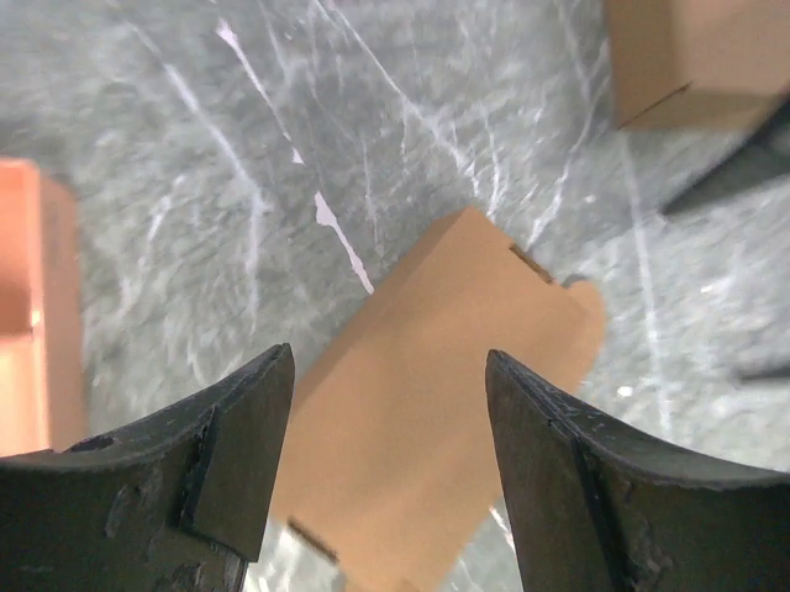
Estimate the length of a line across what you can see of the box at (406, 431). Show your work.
True size ≈ 17.2 cm
Edges: (326, 547), (524, 261)
Apparent size = √((524 - 326)² + (547 - 261)²) = 348 px
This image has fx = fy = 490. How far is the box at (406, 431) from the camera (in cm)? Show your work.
Distance = focal length × true size / apparent size = 490 × 17.2 / 348 = 24.2 cm
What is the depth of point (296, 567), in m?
0.273
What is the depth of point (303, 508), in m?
0.225
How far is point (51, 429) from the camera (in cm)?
22.0
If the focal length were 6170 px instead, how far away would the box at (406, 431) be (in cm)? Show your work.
Distance = focal length × true size / apparent size = 6170 × 17.2 / 348 = 305.0 cm
